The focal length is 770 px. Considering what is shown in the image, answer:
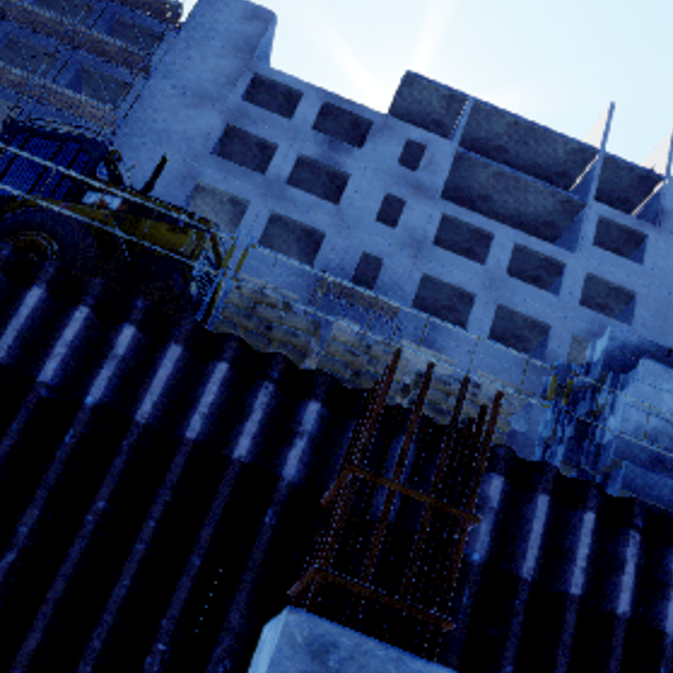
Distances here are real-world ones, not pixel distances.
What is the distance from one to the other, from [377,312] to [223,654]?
30870mm

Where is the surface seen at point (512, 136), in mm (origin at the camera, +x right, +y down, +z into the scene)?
(10095, -11469, 46289)

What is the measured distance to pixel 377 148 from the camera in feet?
137

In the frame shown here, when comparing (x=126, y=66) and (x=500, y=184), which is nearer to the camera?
(x=126, y=66)

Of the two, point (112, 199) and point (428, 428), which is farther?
point (112, 199)

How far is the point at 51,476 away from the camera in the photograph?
22.3 ft

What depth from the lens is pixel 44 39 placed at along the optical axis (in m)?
40.1

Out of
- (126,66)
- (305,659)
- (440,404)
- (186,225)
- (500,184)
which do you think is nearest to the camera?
(305,659)

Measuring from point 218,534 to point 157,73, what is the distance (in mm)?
37985

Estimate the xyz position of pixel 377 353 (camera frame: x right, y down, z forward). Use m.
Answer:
(0.47, 0.22, 9.30)

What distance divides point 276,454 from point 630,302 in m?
38.7

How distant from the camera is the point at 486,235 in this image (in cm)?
4178

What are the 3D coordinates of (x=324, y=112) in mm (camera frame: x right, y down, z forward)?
(-771, -12301, 43726)

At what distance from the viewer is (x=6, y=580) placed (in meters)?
6.34

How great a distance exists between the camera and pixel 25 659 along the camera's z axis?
239 inches

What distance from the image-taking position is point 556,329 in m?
38.8

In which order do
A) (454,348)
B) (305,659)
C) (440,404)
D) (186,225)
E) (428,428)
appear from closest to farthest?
1. (305,659)
2. (428,428)
3. (440,404)
4. (186,225)
5. (454,348)

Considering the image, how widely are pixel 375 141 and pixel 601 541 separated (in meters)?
36.1

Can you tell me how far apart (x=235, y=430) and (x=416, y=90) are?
41412mm

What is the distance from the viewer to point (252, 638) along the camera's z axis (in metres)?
6.69

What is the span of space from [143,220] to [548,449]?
22.1 feet

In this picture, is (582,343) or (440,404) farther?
(582,343)

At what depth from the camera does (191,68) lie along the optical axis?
41339mm
